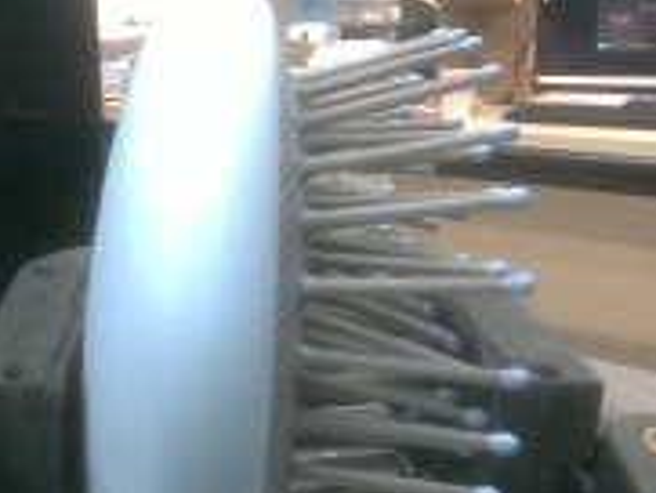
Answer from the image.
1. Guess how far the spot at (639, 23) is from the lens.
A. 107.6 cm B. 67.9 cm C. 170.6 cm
C.
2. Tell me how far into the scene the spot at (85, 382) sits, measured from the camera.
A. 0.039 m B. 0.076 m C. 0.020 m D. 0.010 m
B.
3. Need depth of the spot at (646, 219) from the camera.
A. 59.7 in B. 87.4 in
A.
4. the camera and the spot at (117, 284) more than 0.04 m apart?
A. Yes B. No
A.
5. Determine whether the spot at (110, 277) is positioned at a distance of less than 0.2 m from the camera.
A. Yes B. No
A.
